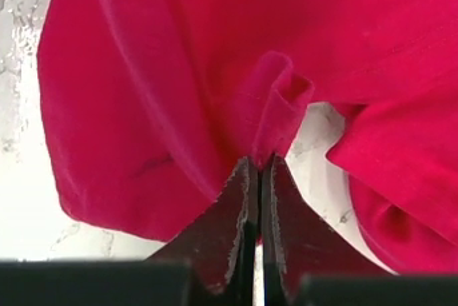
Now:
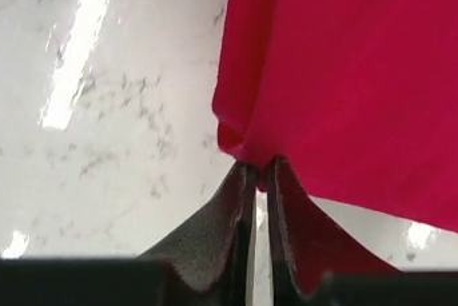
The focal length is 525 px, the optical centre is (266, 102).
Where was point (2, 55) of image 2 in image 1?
out of view
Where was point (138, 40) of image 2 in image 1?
out of view
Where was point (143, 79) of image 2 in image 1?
out of view
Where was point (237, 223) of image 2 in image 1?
on the gripper
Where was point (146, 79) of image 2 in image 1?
out of view
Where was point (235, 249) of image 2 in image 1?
on the gripper
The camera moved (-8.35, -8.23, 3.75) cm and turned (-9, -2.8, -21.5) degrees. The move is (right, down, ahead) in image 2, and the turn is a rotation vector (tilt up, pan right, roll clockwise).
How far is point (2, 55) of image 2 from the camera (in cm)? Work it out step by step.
In image 1: out of view, so can't triangulate
Depth ≈ 20.1 cm
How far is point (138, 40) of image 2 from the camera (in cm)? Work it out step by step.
In image 1: out of view, so can't triangulate
Depth ≈ 20.5 cm
